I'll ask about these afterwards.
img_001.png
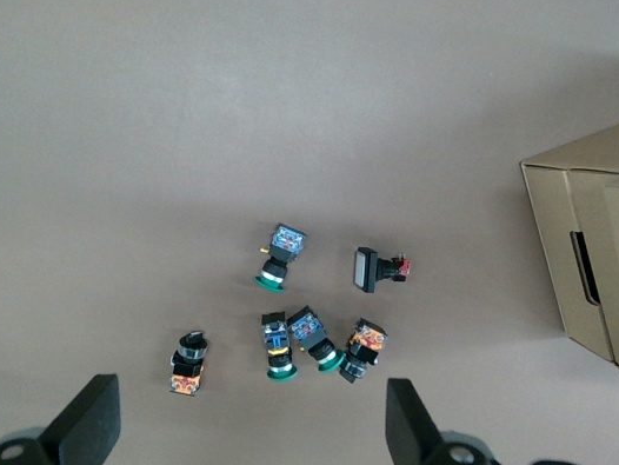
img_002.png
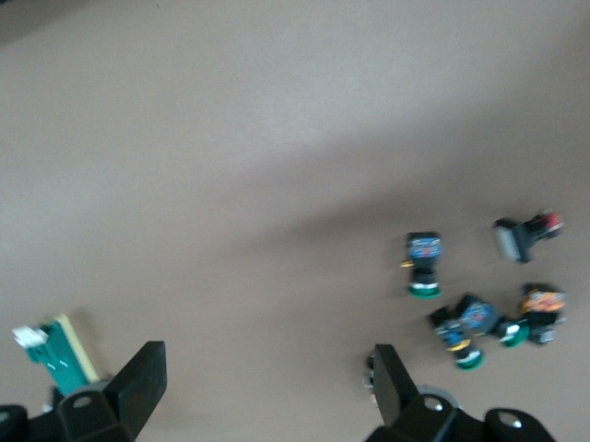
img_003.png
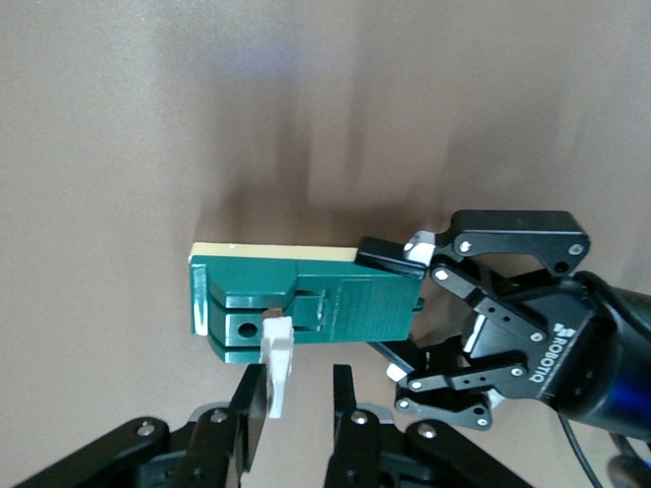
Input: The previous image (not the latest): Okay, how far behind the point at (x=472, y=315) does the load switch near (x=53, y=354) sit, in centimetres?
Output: It's 7.1 centimeters deeper.
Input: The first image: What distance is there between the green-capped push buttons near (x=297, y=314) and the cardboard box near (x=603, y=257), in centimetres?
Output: roughly 33.7 centimeters
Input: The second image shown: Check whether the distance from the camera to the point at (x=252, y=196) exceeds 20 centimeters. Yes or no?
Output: Yes
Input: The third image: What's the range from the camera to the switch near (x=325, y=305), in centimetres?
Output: Maybe 20.2 centimeters.
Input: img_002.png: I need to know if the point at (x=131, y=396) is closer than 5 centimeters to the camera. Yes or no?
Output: No
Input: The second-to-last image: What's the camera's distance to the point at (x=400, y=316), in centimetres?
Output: About 48.0 centimeters.
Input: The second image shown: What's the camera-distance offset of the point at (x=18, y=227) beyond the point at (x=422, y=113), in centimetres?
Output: 9.6 centimeters farther.
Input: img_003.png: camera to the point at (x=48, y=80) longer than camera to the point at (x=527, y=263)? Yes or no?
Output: No
